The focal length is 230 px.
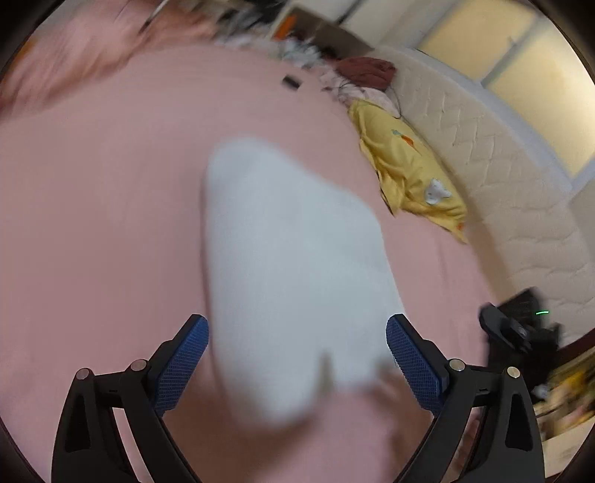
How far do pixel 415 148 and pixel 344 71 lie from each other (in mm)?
741

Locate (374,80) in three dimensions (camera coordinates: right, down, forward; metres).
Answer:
(0.393, -0.873, 0.871)

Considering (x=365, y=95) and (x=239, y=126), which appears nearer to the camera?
(x=239, y=126)

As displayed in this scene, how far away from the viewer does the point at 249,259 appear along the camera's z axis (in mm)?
204

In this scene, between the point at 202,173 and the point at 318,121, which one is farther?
the point at 318,121

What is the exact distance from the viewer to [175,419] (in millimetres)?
138

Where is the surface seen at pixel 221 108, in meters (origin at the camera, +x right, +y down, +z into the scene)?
(-0.161, -0.306, 0.397)

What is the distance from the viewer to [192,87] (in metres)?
0.398

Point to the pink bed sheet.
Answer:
(93, 222)

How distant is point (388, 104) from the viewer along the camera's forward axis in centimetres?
83.5

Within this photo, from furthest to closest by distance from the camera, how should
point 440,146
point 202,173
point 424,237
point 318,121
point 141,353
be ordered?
point 440,146
point 318,121
point 424,237
point 202,173
point 141,353

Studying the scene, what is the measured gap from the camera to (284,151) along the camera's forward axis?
0.410 m

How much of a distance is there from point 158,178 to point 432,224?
2.131 feet

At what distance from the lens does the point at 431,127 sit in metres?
0.776

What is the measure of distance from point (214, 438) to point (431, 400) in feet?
0.606

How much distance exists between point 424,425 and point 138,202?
1.653 feet

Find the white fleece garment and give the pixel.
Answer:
(293, 260)

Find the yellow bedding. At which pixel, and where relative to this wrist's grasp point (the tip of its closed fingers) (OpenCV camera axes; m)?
(409, 178), offset (0.271, -0.215, 0.356)

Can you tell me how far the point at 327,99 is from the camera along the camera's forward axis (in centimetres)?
79.5

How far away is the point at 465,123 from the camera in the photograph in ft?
2.070
